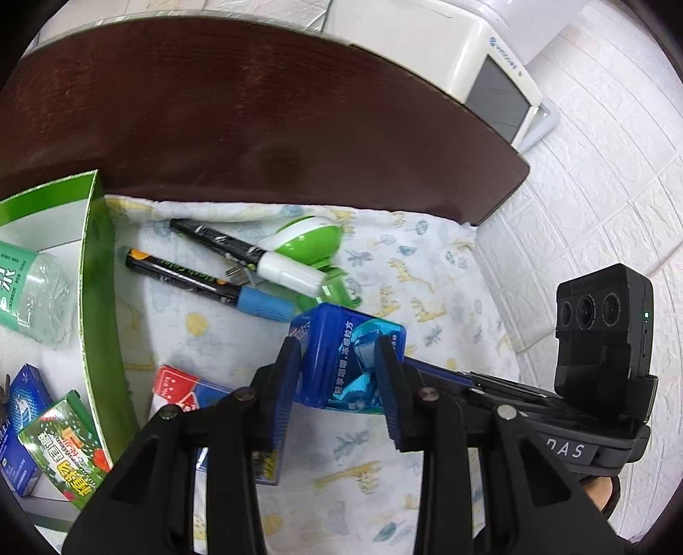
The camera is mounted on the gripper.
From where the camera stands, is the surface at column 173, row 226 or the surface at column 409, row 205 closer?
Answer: the surface at column 173, row 226
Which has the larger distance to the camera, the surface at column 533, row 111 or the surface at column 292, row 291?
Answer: the surface at column 533, row 111
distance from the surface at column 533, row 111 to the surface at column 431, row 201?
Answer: ~248 millimetres
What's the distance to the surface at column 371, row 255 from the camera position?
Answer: ~257 millimetres
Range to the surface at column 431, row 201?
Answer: ~294 millimetres
